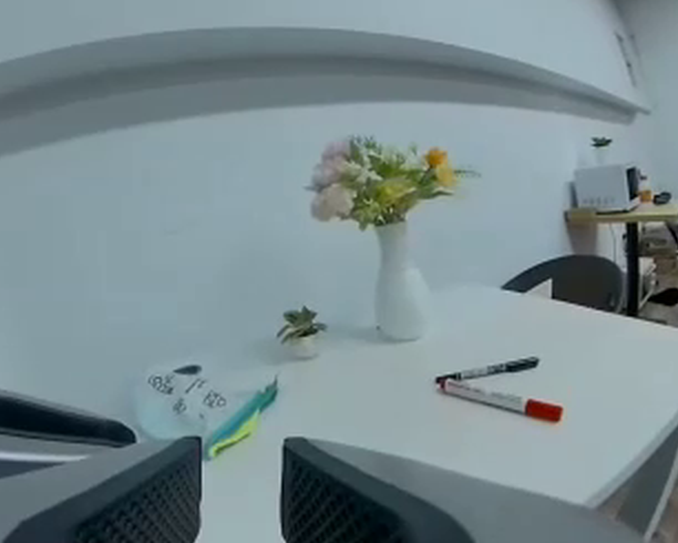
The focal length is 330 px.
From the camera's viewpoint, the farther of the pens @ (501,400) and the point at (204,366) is the point at (204,366).
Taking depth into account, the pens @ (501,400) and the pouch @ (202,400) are 37 cm apart.
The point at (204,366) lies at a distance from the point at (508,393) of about 52 cm.
